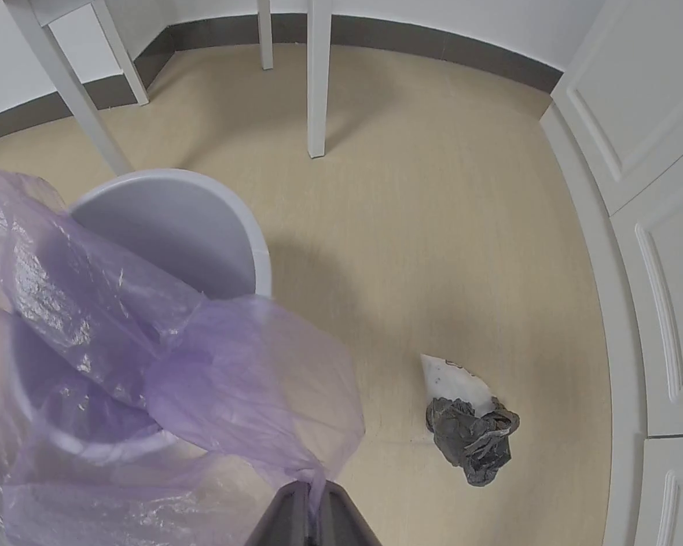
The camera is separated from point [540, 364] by 43.5 centimetres.
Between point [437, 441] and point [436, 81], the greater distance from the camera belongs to point [436, 81].
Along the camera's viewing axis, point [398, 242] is 50.1 centimetres out.
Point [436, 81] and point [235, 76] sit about 51.9 centimetres from each other.
